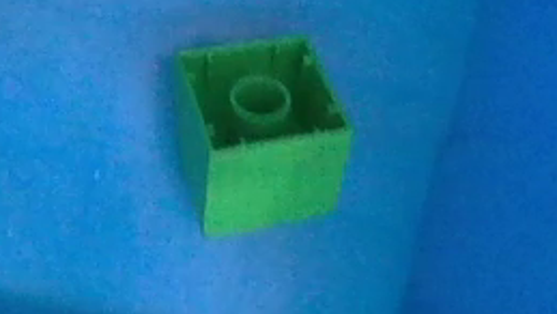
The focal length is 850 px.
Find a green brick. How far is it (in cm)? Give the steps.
Position in the image: (263, 123)
Edges: (253, 44), (277, 223)
Apparent size = sqrt((277 - 253)^2 + (223 - 44)^2) = 181 px
Real size: about 4.2 cm
Depth = focal length * real size / apparent size = 850 * 4.2 / 181 = 19.7 cm
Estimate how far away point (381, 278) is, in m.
0.21
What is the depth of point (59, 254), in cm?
19.6
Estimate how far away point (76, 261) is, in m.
0.20
